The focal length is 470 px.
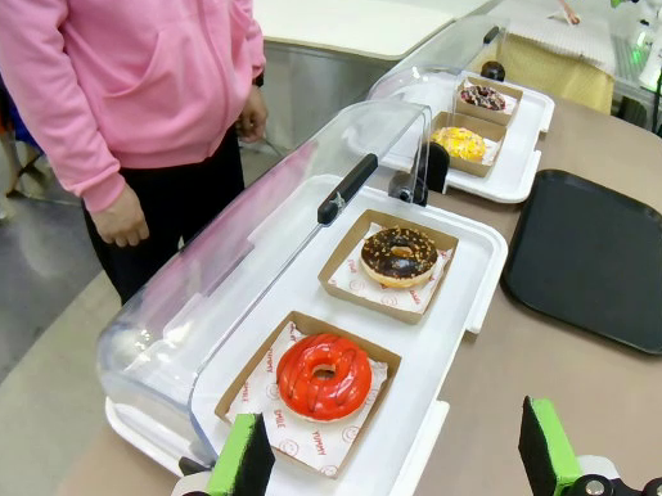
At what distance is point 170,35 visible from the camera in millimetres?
613

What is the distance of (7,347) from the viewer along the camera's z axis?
1.484 m

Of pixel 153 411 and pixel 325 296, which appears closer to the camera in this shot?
pixel 153 411

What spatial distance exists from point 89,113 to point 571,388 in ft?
2.404

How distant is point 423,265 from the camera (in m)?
0.556

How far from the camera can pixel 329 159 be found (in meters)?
0.432

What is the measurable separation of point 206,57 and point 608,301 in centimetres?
69.5

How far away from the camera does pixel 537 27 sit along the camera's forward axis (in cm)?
168.9

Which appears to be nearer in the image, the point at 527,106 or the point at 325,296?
the point at 325,296

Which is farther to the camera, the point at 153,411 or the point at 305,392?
the point at 305,392

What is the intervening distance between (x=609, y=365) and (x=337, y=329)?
1.076 feet

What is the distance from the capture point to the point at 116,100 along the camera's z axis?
2.088 feet

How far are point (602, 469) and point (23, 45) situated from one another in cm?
69.9

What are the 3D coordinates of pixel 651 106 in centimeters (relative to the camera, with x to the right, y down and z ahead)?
(126.2, -59.2, 149.2)

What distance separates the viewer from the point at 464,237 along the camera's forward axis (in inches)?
24.15

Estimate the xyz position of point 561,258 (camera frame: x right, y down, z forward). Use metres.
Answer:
(0.323, 0.012, 0.601)

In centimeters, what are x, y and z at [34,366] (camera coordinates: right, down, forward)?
(-108.5, 41.0, 141.4)

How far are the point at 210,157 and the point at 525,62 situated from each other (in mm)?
1318

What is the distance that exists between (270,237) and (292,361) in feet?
0.503

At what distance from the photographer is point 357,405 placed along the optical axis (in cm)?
42.5

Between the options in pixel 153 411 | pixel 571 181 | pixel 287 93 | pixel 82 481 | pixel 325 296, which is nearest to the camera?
pixel 153 411

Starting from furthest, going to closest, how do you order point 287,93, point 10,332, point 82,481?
point 287,93 > point 10,332 > point 82,481

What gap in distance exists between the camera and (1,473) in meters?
1.105
